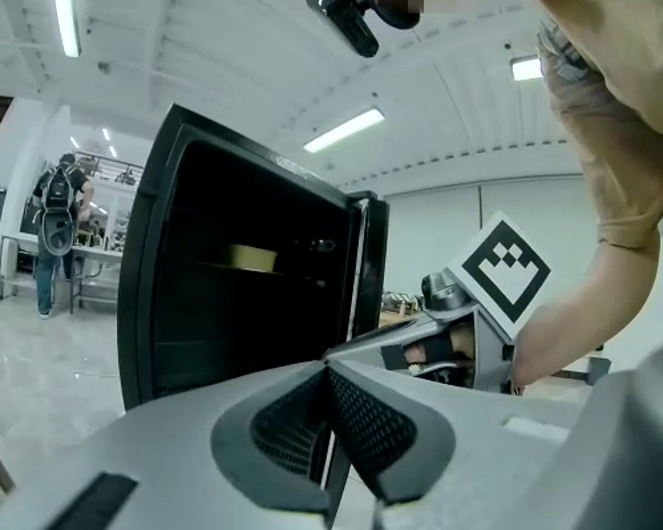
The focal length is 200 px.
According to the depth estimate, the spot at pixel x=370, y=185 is 3.79 m from the camera.
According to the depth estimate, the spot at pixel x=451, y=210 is 2.91 m from the camera.
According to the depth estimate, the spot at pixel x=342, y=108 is 2.07 m from the camera.
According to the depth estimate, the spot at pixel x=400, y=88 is 1.64 m from the camera.
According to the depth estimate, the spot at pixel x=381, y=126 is 2.32 m from the camera.
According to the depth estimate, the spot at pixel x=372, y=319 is 0.39 m from the camera.
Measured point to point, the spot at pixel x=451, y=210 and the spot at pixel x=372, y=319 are 3.28 m apart.
